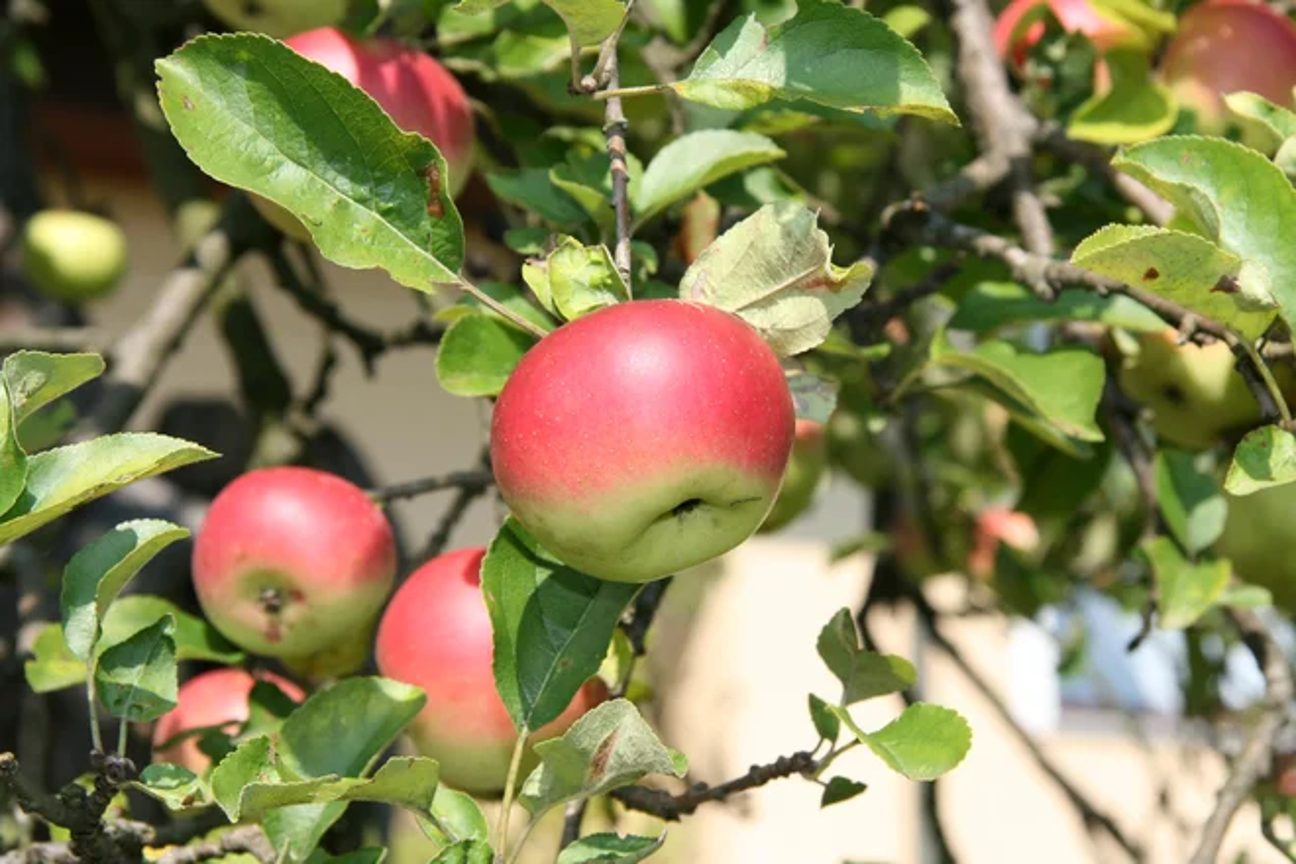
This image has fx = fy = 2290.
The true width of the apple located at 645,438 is 7 centimetres.
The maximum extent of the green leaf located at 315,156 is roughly 9 centimetres.
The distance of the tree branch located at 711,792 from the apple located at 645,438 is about 13 centimetres.
